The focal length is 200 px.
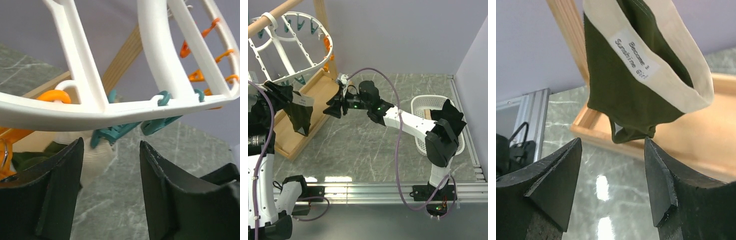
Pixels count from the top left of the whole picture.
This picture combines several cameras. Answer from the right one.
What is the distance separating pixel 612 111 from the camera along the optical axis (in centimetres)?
27.1

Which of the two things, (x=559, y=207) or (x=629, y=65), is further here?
(x=629, y=65)

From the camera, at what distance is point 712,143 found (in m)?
0.405

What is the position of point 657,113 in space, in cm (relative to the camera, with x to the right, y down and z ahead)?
(5.7, -0.8, 26.6)

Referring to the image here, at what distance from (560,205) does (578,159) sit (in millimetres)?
45

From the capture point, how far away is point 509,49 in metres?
0.524

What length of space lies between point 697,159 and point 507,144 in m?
0.371

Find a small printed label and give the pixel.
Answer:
(637,59)

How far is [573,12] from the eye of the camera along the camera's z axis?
341mm

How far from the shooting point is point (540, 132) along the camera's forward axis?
0.535 metres

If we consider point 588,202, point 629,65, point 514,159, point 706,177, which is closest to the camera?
point 706,177

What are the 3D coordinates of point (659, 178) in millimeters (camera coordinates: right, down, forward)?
(20, 26, 89)

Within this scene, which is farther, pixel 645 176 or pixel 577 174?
pixel 645 176

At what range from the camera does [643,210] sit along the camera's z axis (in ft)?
1.210

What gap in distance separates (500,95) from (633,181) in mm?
524

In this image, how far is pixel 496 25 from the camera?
0.474 m

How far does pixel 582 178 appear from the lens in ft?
1.430

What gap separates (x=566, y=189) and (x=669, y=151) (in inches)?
11.69
